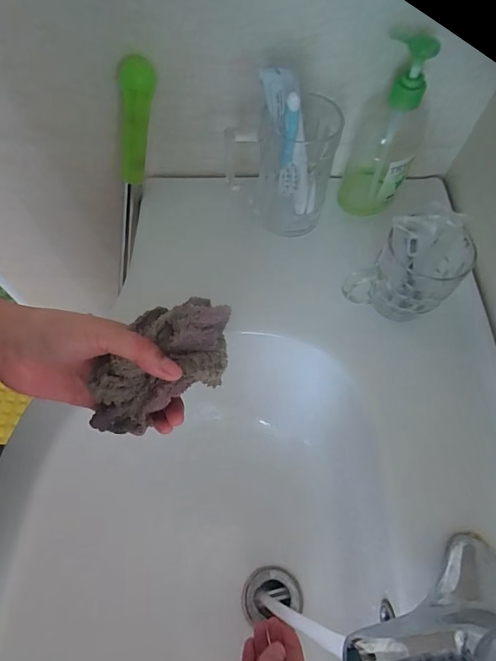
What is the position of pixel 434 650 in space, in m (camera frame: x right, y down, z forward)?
(0.118, 0.202, 0.244)

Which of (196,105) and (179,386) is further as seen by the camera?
(196,105)

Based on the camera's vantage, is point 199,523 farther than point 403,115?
Yes

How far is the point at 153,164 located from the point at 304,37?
0.24 meters

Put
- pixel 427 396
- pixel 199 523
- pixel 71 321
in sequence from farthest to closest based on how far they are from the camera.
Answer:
pixel 199 523, pixel 427 396, pixel 71 321

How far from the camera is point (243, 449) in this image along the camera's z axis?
1.508ft

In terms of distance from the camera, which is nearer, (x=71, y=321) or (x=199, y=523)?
(x=71, y=321)

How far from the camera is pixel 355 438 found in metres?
0.44

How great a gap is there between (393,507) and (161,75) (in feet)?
1.76

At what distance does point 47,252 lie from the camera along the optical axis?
662mm

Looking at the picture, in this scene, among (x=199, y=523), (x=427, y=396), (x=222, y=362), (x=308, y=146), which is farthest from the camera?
(x=199, y=523)

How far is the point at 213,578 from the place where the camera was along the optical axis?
0.45 meters

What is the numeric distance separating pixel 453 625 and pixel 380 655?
0.172 feet

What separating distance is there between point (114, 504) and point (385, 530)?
30.8 cm

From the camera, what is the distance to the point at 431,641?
0.24 metres

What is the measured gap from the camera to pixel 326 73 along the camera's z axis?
42.8 cm

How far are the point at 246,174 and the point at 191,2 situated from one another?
0.609 feet

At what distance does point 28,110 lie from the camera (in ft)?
1.47

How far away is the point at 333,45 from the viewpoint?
404mm

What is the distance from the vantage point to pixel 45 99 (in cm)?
42.8

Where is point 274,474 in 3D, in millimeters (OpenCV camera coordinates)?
(32, 171, 459)

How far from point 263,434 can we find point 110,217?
1.310ft

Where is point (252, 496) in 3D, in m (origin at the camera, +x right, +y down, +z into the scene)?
(0.005, 0.198, 0.461)
